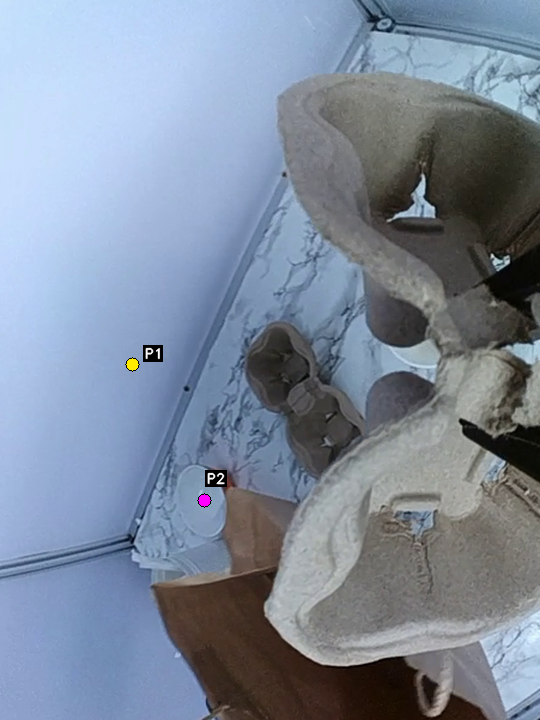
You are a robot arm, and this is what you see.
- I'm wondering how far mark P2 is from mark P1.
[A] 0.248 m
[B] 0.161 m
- [A]
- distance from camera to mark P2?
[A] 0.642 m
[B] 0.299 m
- [A]
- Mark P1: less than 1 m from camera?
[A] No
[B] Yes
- [B]
